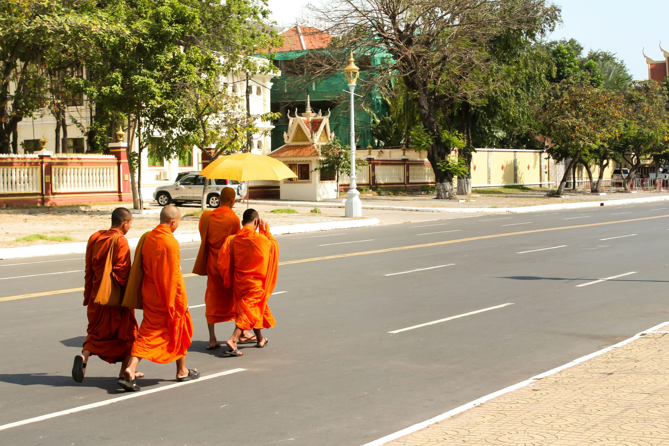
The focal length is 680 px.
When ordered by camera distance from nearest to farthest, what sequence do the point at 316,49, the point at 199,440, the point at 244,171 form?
the point at 199,440, the point at 244,171, the point at 316,49

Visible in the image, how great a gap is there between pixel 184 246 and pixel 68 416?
13837 mm

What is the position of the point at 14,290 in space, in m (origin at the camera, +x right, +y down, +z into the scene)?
(-5.29, 1.12, 11.26)

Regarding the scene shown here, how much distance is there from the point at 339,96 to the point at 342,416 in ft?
146

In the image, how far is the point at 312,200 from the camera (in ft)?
127

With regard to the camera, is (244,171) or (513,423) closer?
(513,423)

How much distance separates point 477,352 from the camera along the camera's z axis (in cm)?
722

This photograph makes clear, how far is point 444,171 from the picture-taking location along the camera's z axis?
132ft

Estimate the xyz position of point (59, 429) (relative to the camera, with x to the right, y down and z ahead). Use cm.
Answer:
(-203, 152, 503)

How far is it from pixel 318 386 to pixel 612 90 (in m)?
55.9

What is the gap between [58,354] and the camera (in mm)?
7226

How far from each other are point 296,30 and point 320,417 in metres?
49.9

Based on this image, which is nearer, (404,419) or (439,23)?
(404,419)

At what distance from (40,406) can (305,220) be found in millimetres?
20587

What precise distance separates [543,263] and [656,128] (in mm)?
41368

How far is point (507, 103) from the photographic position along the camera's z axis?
42128 millimetres

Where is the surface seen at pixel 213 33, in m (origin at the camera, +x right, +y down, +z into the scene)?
(-6.66, -10.41, 37.49)

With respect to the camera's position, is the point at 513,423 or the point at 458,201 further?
the point at 458,201

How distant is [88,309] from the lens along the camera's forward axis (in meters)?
6.10

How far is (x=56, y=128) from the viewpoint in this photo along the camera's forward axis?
42208 millimetres

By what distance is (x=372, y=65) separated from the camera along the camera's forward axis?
4000 cm

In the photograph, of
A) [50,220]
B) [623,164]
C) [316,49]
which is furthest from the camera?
[623,164]

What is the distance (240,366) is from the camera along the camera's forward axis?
6852 mm
